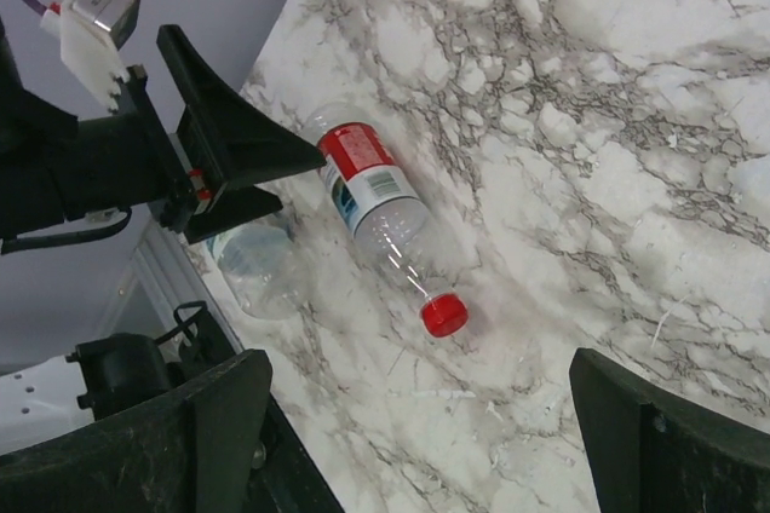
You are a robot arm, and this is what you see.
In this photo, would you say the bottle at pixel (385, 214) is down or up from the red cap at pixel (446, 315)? up
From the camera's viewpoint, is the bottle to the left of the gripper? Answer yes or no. yes
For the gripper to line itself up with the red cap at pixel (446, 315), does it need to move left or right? right
